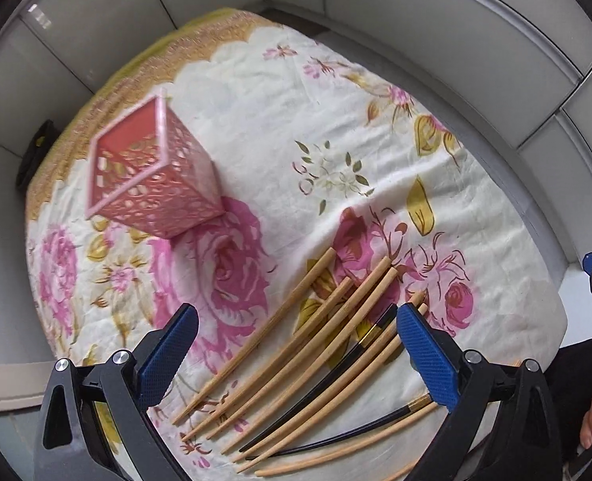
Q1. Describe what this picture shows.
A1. A gripper with blue pads is held over a table with a floral cloth, where light brown and black sticks lie near a pink perforated holder.

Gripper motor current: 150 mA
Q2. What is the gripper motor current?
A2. The gripper motor current is 150 mA.

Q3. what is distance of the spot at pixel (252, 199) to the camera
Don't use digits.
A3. twenty-one centimetres

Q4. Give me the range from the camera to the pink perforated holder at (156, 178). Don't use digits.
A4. twelve centimetres

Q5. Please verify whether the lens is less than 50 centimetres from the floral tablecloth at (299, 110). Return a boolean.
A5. true

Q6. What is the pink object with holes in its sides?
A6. An open-topped holder

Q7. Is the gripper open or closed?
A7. Open

